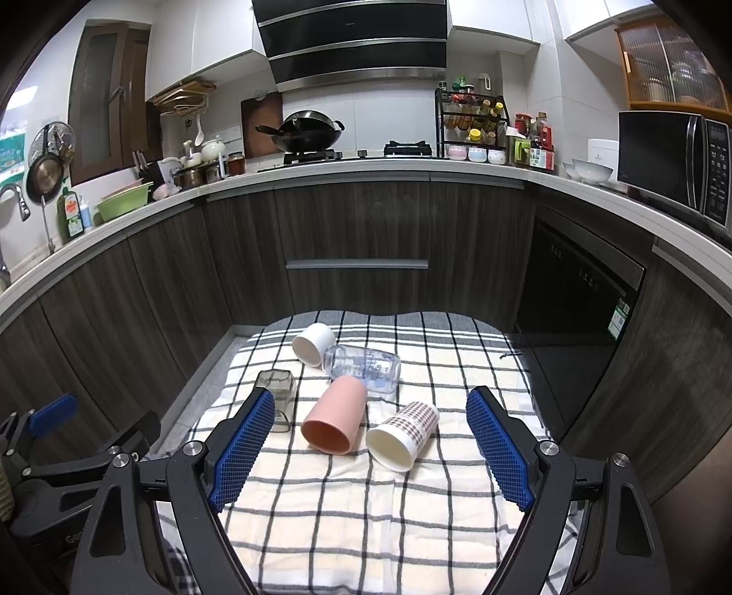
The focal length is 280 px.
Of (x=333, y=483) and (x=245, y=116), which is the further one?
(x=245, y=116)

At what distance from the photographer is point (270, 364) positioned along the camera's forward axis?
54.4 cm

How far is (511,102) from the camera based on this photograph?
1000 millimetres

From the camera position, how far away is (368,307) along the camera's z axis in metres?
1.242

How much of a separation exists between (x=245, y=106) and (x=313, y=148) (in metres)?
0.690

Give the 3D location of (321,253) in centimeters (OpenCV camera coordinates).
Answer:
(-20.3, -25.2, 113.3)

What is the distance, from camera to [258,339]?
0.619m

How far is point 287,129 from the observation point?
982 millimetres

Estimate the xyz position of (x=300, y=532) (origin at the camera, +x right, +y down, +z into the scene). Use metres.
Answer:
(-0.087, 0.269, 0.264)

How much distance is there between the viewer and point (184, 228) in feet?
3.151

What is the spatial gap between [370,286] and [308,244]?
0.315 m

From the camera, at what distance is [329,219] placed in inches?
41.39

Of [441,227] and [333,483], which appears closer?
[333,483]

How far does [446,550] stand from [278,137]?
140.9cm

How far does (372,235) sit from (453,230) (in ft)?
1.023

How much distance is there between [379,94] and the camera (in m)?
1.187

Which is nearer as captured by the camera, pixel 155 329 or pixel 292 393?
pixel 292 393

